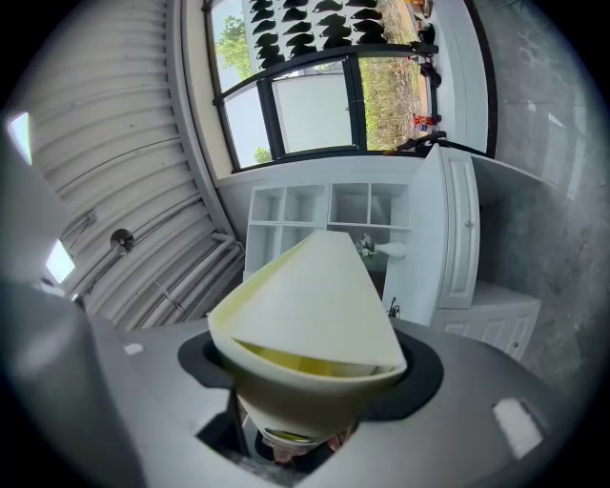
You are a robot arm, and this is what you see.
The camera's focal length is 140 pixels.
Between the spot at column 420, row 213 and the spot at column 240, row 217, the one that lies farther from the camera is the spot at column 240, row 217.
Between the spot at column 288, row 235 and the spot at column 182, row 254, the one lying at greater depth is the spot at column 182, row 254.
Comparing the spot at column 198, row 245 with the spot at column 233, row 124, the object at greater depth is the spot at column 198, row 245.
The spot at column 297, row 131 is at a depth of 1.20 meters.
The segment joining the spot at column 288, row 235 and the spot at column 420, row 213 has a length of 0.84 meters.
